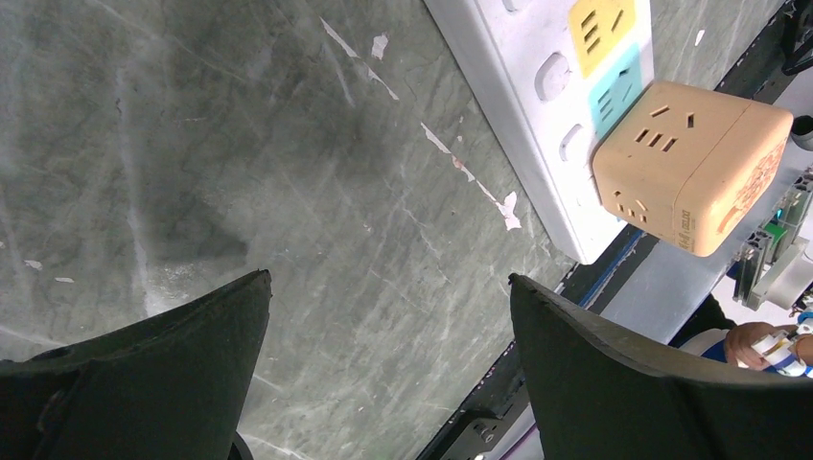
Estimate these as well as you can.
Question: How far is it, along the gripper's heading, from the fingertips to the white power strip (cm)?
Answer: Close to 6.8 cm.

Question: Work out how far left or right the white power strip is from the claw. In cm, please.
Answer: 6.0 cm right to line up with the white power strip.

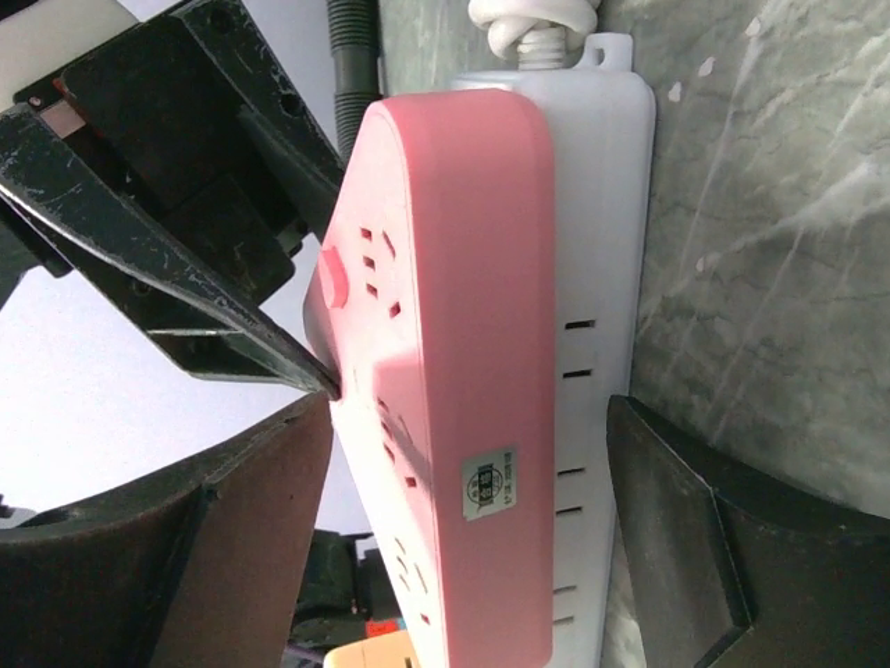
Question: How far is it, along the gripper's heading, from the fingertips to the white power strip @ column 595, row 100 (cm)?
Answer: Close to 3.0 cm.

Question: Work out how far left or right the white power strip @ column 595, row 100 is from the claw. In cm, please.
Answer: 2.6 cm right to line up with the white power strip @ column 595, row 100.

